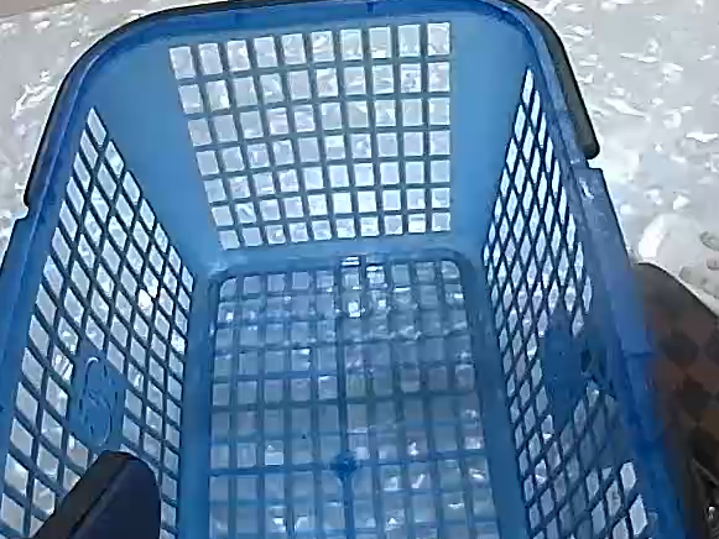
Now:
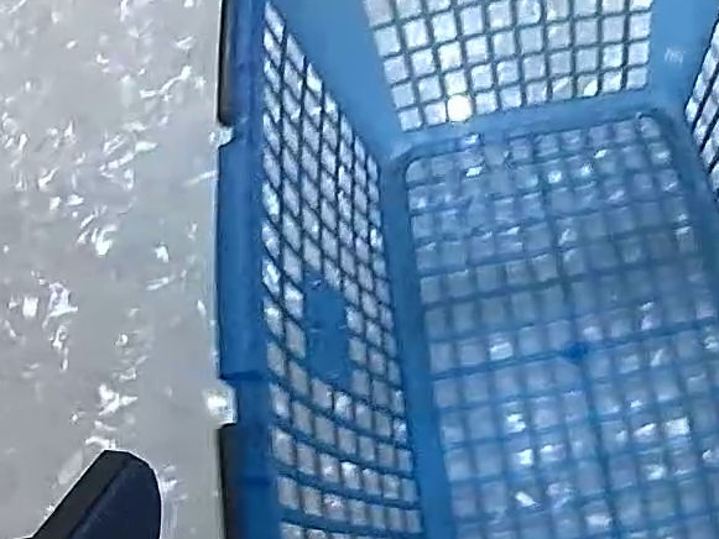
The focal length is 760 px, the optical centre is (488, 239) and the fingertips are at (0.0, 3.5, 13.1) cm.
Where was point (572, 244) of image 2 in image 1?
[357, 369]
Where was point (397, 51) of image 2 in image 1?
[216, 173]
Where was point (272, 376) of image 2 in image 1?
[17, 413]
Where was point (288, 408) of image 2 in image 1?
[31, 448]
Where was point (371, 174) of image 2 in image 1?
[184, 284]
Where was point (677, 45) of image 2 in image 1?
[476, 192]
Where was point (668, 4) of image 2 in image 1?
[466, 152]
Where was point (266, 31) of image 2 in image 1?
[85, 134]
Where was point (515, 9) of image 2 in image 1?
[323, 145]
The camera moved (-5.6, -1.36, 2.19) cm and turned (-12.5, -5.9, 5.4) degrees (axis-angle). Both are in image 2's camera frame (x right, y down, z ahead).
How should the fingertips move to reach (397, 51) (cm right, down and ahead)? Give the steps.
Match in image 1: (216, 173)
Lens distortion: too large to triangulate
Estimated depth ≈ 29.3 cm
Right of the camera ≈ -3.6 cm
Down from the camera ≈ -7.5 cm
From the fingertips = (right, down, depth) − fingertips = (-3.6, -7.5, 29.3) − (0.0, 3.5, 13.1) = (-3.6, -11.0, 16.2) cm
Between the fingers? no
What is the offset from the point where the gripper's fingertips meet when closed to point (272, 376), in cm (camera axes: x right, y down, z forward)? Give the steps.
Match in image 1: (17, 413)
Lens distortion: too large to triangulate
Estimated depth ≈ 17.5 cm
Right of the camera ≈ -5.2 cm
Down from the camera ≈ 3.3 cm
From the fingertips = (right, down, depth) − fingertips = (-5.2, 3.3, 17.5) − (0.0, 3.5, 13.1) = (-5.2, -0.2, 4.4) cm
Between the fingers? no
